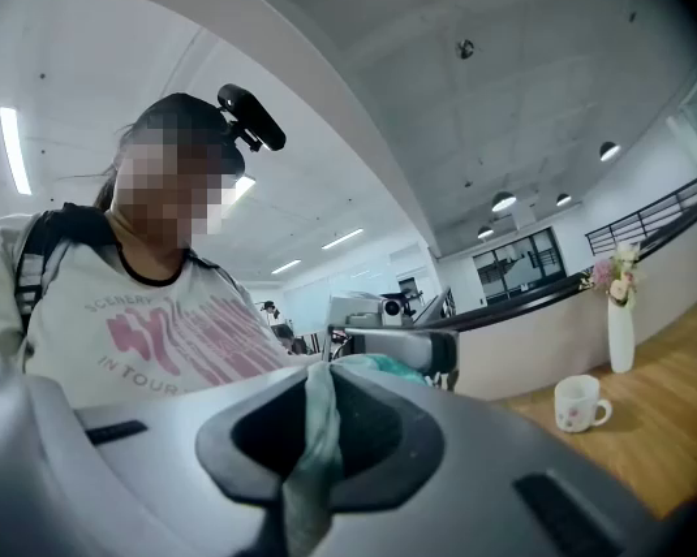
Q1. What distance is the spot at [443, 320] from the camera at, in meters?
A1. 0.642 meters

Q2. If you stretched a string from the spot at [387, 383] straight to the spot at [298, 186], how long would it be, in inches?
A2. 157.2 inches

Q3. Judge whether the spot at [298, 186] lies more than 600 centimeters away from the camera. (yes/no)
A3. No

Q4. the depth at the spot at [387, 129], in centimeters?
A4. 244.5 centimeters

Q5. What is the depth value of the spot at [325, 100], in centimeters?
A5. 78.2 centimeters

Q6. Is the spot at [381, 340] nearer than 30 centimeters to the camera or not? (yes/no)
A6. Yes

